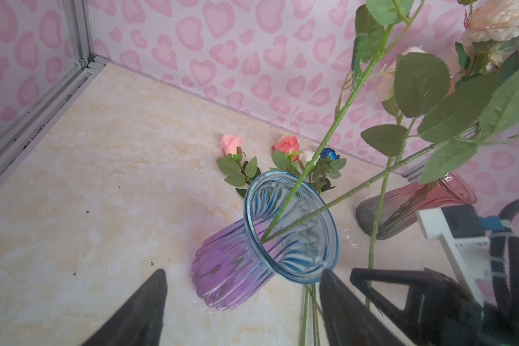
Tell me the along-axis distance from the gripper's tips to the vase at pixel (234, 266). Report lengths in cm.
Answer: 9.7
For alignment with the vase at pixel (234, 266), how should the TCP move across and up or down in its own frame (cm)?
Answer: 0.7 left / 11.3 down
